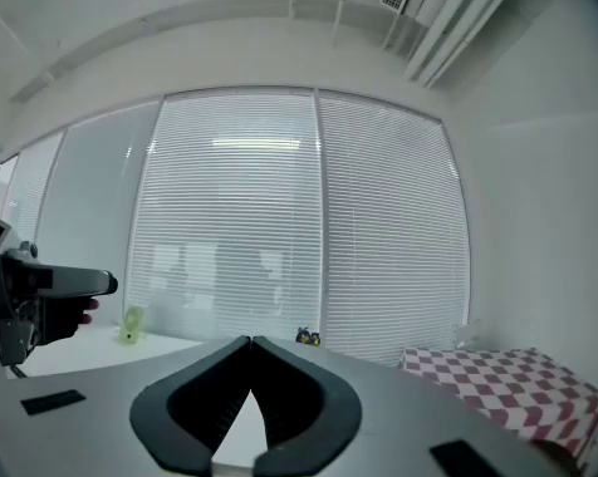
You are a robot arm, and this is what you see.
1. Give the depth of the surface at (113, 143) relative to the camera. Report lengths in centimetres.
75.7 centimetres, roughly.
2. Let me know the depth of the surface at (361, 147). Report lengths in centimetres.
Estimated at 102.8 centimetres.
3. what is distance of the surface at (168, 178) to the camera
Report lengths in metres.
The camera is 0.815 metres from the surface at (168, 178).
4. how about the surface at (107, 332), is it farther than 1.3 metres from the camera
Nope
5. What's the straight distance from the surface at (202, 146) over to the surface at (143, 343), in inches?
roughly 40.1 inches
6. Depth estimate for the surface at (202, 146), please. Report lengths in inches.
Around 34.2 inches.
